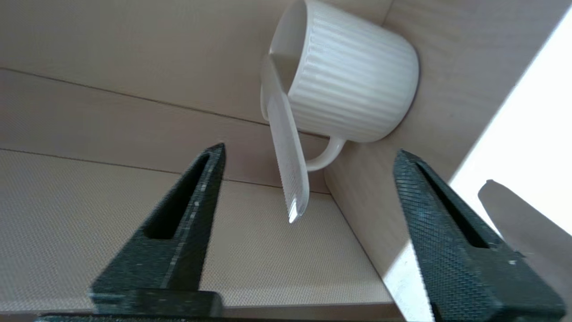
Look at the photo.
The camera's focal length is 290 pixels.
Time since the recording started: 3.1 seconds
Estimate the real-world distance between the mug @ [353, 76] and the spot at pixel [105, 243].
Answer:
19.4 centimetres
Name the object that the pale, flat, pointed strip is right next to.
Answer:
The strip is right next to the white mug.
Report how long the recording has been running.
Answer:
3.1 seconds
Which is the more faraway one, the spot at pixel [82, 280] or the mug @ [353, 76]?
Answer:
the mug @ [353, 76]
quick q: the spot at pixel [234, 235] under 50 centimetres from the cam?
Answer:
yes
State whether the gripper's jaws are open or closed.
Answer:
The gripper's jaws are open.
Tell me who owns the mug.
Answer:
I can't tell from the photo who owns the mug.
